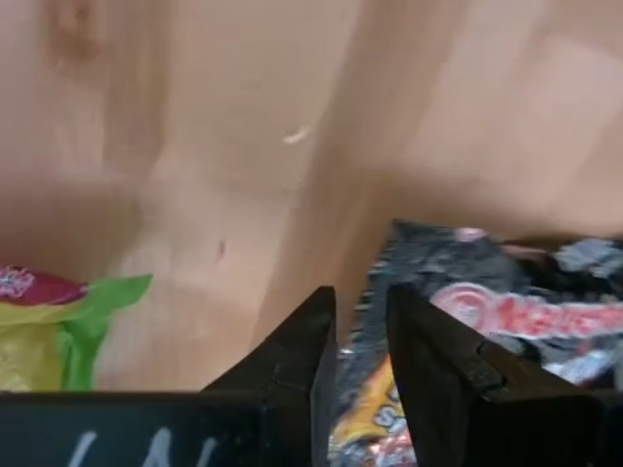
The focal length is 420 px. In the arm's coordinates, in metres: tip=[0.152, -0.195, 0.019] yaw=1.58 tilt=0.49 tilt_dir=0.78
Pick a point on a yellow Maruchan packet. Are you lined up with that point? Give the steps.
Yellow Maruchan packet: pixel (7, 324)
Where the gripper would land: (326, 243)
Gap right in the image ~ -0.077 m
Gap up in the image ~ 0.017 m (measured in the arm's xy plane; from this camera angle, the point appears below the landing spot)
Image right, in the arm's axes = (cos(yaw), sin(yaw)) = (cos(1.58), sin(1.58)) = (-0.009, 1.000)
Image up, in the arm's axes = (-sin(yaw), cos(yaw)) = (-1.000, -0.009)
Move = gap right * image right + gap up * image up = -0.077 * (-0.009, 1.000) + 0.017 * (-1.000, -0.009) = (-0.016, -0.077) m
Goal = tip + move = (0.152, -0.195) + (-0.016, -0.077) = (0.136, -0.272) m
Distance to move = sqrt((-0.016)**2 + (-0.077)**2) = 0.079 m
Lined up (within 0.02 m)? 0.079 >= 0.02, so no
